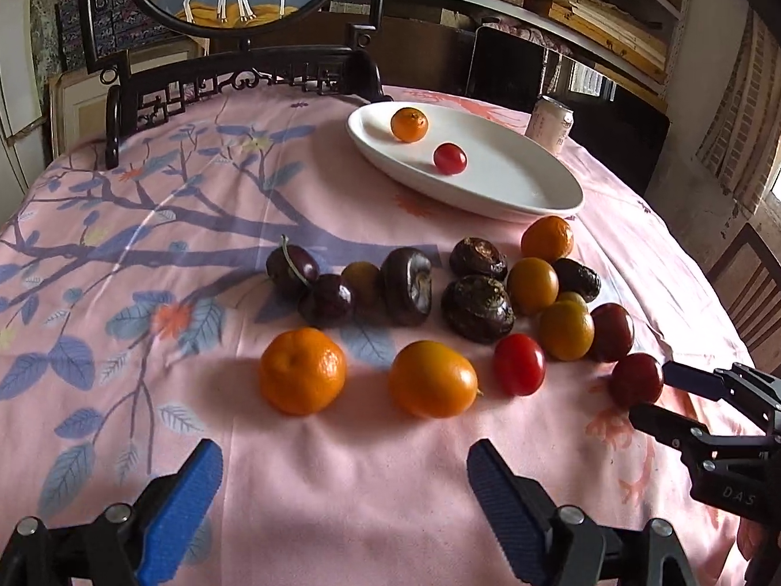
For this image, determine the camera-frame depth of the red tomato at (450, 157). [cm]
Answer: 27.9
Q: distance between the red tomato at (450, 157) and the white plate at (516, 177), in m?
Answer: 0.109
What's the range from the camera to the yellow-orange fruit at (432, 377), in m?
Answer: 0.143
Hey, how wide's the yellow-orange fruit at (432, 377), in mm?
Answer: 40
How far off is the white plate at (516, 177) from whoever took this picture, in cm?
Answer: 33.0
